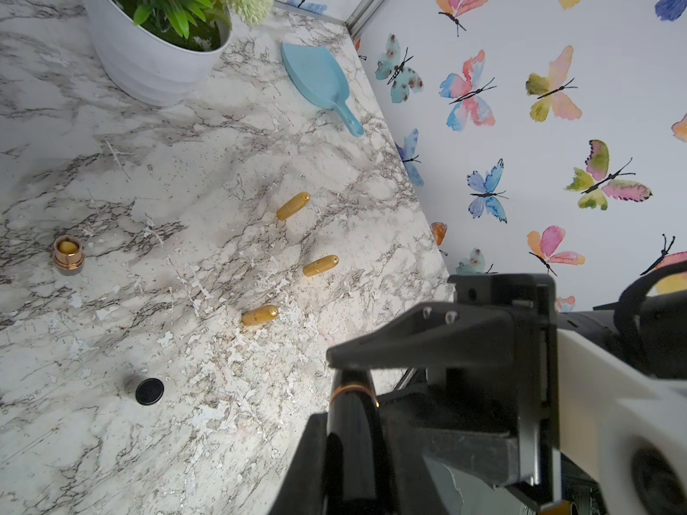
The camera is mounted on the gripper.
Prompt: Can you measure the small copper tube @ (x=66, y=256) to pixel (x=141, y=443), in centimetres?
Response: approximately 18 centimeters

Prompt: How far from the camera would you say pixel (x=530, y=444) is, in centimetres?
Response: approximately 11 centimeters

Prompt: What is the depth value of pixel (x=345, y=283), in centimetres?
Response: approximately 51 centimeters

